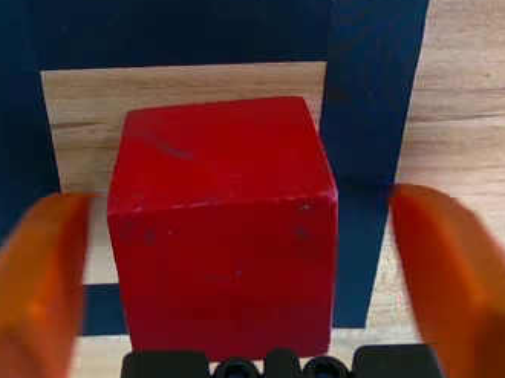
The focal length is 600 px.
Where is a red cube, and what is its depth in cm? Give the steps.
Position in the image: (224, 195)
Opposite edges: (113, 240), (335, 222)
Size in the image = √((335 - 113)² + (240 - 222)²) = 223 px
Real size ≈ 3.8 cm
Distance = focal length · real size / size in the image = 600 · 3.8 / 223 = 10.2 cm
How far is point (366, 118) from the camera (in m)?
0.14
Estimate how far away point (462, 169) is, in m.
0.15
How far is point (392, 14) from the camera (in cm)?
12.5
